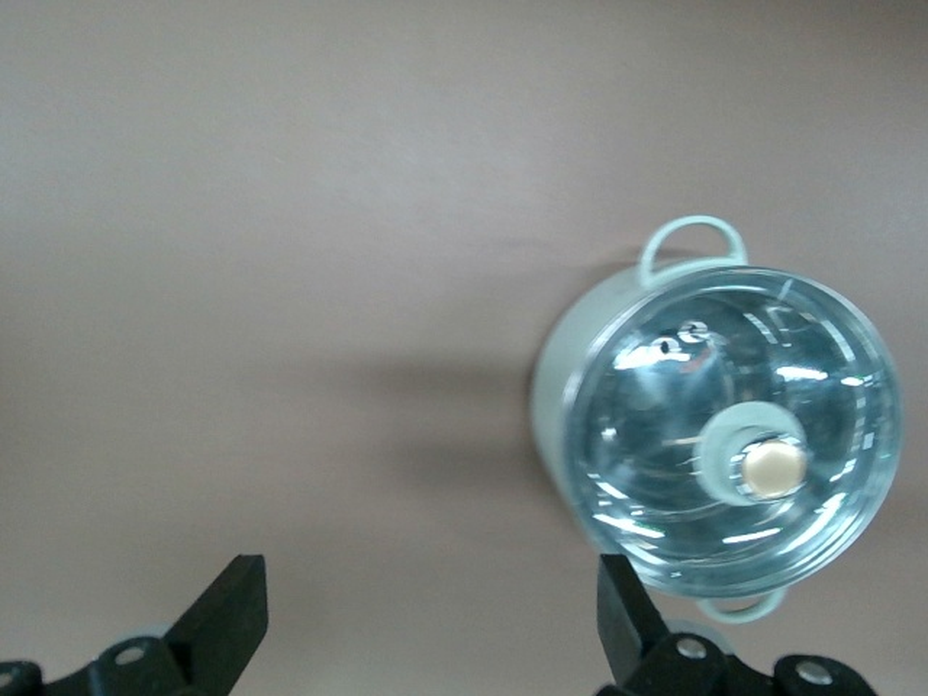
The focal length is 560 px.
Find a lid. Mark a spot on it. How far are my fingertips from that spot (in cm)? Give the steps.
Where the fingertips would meet: at (433, 566), depth ≈ 16.4 cm
Lid: at (732, 441), depth ≈ 34.3 cm
Ahead = object depth − fingertip depth = 34.3 − 16.4 = 17.9 cm
Right of the fingertips ≈ 17.2 cm
Down from the fingertips ≈ -0.9 cm
Distance = √(ahead² + right² + down²) = √(17.9² + 17.2² + (-0.9)²) = 24.8 cm
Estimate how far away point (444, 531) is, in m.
0.534
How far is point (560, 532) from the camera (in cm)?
53.8
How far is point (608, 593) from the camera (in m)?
0.138
